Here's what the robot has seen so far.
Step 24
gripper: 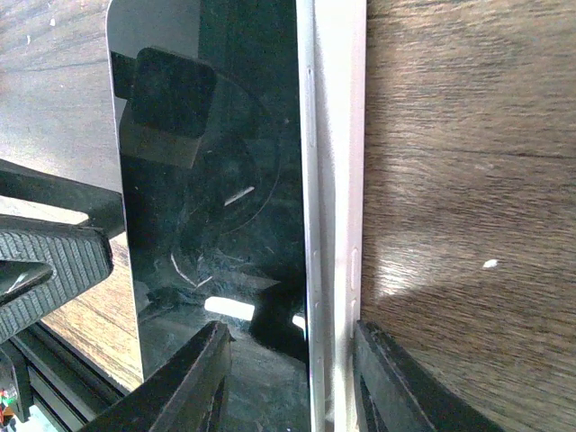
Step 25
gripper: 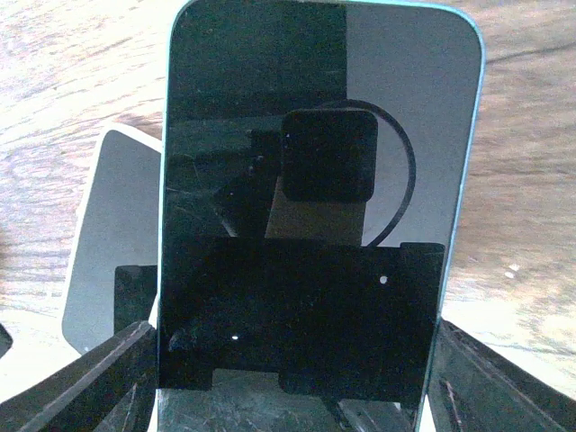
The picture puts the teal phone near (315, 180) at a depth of 81 millimeters.
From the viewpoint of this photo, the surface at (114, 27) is 203 millimeters away.
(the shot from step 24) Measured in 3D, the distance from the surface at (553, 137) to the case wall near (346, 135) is 40 millimeters.
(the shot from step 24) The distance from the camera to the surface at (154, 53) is 103 millimeters.
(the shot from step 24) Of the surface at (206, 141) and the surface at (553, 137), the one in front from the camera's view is the surface at (553, 137).
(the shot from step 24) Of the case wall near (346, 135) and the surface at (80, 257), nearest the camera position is the case wall near (346, 135).
